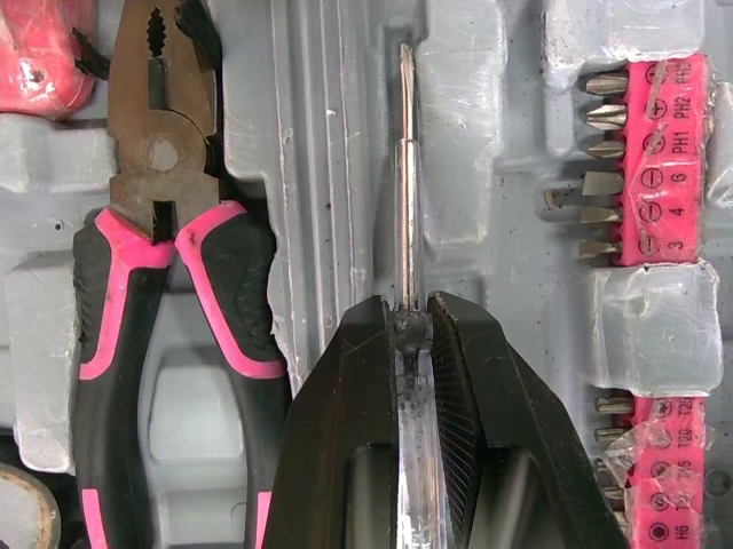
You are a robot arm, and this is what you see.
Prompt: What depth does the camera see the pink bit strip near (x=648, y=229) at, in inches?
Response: 4.1 inches from the camera.

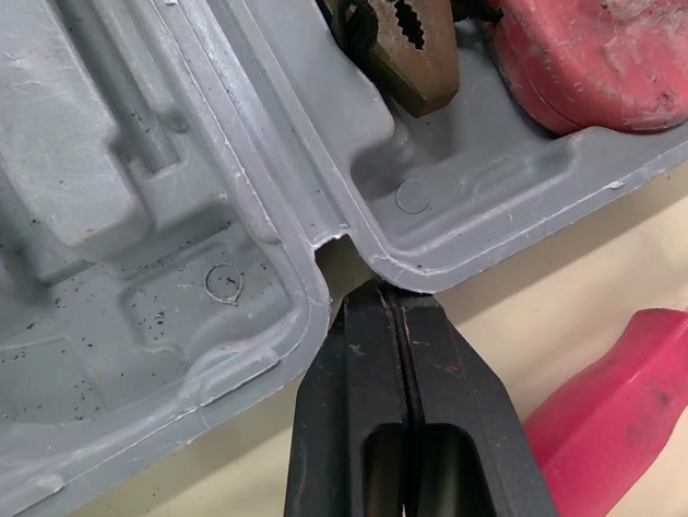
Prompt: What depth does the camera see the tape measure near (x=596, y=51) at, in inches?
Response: 3.5 inches from the camera.

